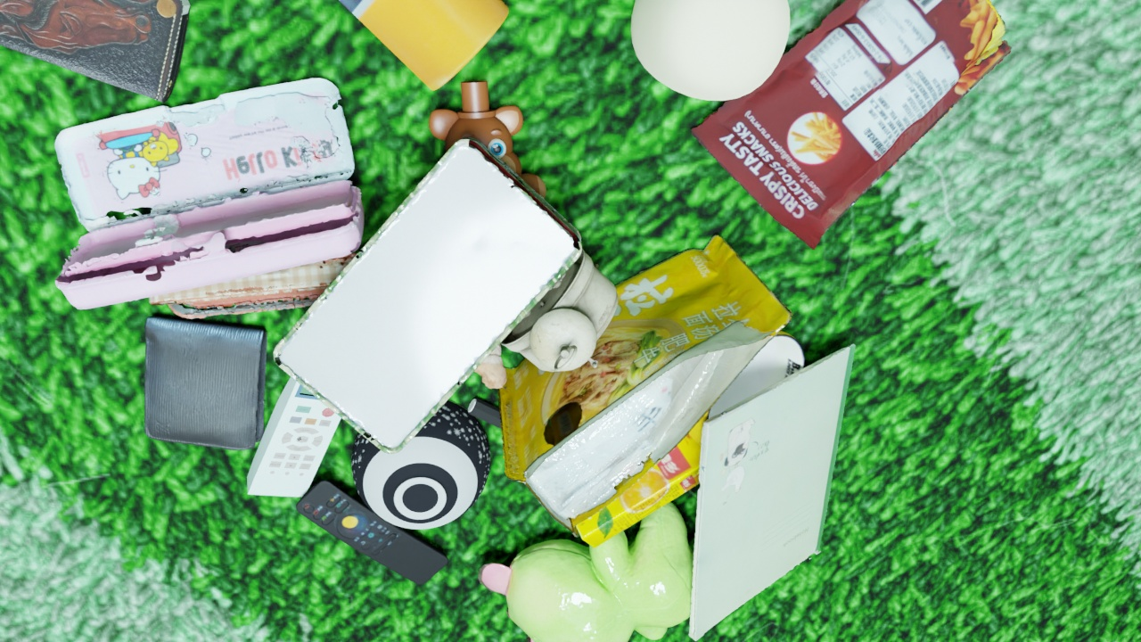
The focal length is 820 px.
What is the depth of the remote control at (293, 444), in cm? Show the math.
Edges: (300, 384), (250, 494)
True size across the line of sight ≈ 10.1 cm
Size in the image = √((300 − 250)² + (494 − 384)²) = 121 px
Distance = focal length × true size / size in the image = 820 × 10.1 / 121 = 68.4 cm
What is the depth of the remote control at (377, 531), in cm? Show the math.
Edges: (306, 493), (434, 574)
True size across the line of sight ≈ 13.7 cm
Size in the image = √((434 − 306)² + (574 − 493)²) = 151 px
Distance = focal length × true size / size in the image = 820 × 13.7 / 151 = 74.4 cm
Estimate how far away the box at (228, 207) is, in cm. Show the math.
Edges: (55, 281), (363, 221)
True size across the line of sight ≈ 22.0 cm
Size in the image = √((363 − 55)² + (281 − 221)²) = 314 px
Distance = focal length × true size / size in the image = 820 × 22.0 / 314 = 57.5 cm
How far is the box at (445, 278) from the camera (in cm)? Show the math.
Edges: (533, 190), (338, 411)
True size across the line of sight ≈ 20.4 cm
Size in the image = √((533 − 338)² + (411 − 190)²) = 295 px
Distance = focal length × true size / size in the image = 820 × 20.4 / 295 = 56.7 cm
